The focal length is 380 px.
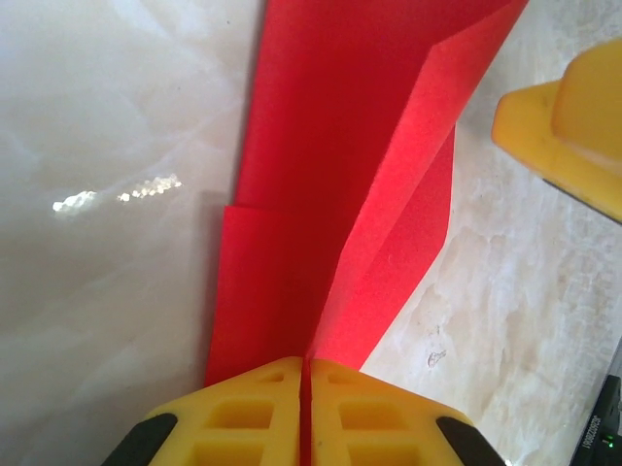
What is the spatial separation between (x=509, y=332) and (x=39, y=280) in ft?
0.705

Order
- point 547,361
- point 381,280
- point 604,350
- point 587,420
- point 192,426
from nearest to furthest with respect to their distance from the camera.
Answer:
point 192,426 → point 381,280 → point 547,361 → point 587,420 → point 604,350

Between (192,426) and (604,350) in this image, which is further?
(604,350)

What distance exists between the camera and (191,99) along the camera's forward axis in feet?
0.254

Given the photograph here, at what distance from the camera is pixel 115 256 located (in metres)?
0.070

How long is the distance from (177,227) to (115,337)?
2.4 centimetres

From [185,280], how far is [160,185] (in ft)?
0.065

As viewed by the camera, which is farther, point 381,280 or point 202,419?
point 381,280

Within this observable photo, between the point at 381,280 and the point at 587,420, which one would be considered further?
the point at 587,420

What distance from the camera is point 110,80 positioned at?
67 millimetres

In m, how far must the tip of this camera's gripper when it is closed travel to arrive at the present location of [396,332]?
0.049

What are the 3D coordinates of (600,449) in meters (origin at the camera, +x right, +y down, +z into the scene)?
(0.258, 0.186, 0.331)

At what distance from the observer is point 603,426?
1.160ft

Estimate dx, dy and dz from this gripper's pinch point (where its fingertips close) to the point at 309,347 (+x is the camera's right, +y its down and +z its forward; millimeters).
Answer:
(0, -9, -5)

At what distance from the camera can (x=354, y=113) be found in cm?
8.4

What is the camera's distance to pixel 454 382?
0.165 metres

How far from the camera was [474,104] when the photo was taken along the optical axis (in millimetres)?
158

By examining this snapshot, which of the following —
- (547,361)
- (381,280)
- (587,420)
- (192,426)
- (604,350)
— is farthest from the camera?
(604,350)

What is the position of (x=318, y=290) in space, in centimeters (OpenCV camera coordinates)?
(0.3, 1.3, 8.8)

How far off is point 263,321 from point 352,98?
0.177 ft

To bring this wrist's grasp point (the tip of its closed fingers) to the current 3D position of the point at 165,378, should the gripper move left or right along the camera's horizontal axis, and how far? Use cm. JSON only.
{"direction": "left", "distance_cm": 2.9}

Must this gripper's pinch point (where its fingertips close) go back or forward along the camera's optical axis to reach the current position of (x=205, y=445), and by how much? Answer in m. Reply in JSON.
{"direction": "back", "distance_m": 0.036}

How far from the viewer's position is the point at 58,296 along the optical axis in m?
0.064

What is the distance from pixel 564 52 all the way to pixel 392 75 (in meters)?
0.220

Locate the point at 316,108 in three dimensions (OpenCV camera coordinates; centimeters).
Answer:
(0.3, -2.8, 8.5)

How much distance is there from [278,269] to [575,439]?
1.266 feet

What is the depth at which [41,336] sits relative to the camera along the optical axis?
0.063m
